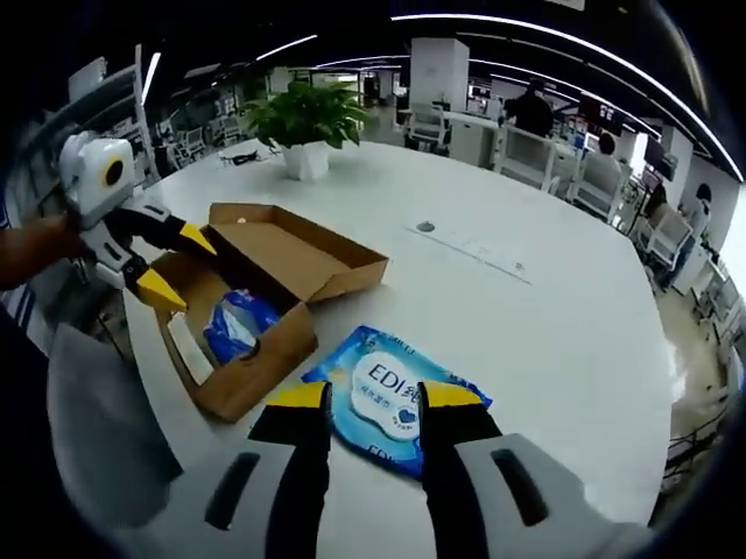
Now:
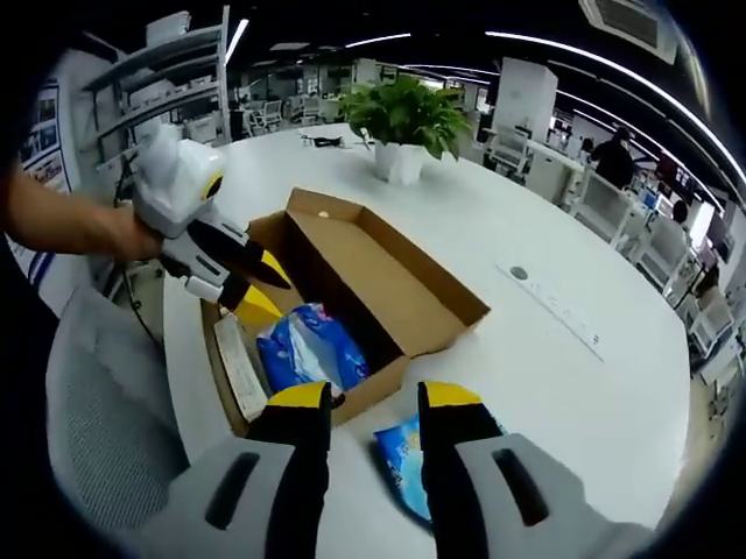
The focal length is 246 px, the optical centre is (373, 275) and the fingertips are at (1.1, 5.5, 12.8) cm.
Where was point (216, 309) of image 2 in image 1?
[166, 313]
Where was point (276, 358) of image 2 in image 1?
[216, 337]
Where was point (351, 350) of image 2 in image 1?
[270, 315]
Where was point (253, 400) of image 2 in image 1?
[202, 368]
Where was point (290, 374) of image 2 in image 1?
[227, 344]
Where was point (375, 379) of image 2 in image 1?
[282, 324]
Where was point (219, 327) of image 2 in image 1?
[171, 326]
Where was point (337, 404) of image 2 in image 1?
[256, 351]
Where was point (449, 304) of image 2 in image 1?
[348, 262]
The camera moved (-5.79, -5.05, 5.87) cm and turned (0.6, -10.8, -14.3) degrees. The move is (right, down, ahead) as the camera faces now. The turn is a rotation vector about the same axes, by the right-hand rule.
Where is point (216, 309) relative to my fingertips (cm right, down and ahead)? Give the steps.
In image 1: (166, 313)
Lens distortion: too large to triangulate
Depth by eye: about 26.7 cm
Right of the camera: about -20.2 cm
Down from the camera: about 4.3 cm
Offset = (right, down, depth) - fingertips = (-20.2, 4.3, 26.7) - (1.1, 5.5, 12.8) = (-21.3, -1.2, 13.9) cm
Between the fingers? no
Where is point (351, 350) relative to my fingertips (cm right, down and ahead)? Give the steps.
In image 1: (270, 315)
Lens distortion: small
Corrected for the turn = (270, 315) rotated by (-0.6, 10.8, 14.3) degrees = (314, 296)
Disparity in y = 296 - 350 = -54 px
Pixels from centre = 296 - 275 = 21 px
Depth = (focal length * move down - pixels from centre * move ahead) / disparity = (246 * (-5.05) - 21 * 5.87) / (-54) = (-1242.3 - 123.27) / (-54) = -1365.57 / (-54) = 25.3 cm
Right of the camera: about -2.4 cm
Down from the camera: about 8.0 cm
Offset = (right, down, depth) - fingertips = (-2.4, 8.0, 25.3) - (1.1, 5.5, 12.8) = (-3.5, 2.5, 12.5) cm
Between the fingers? no
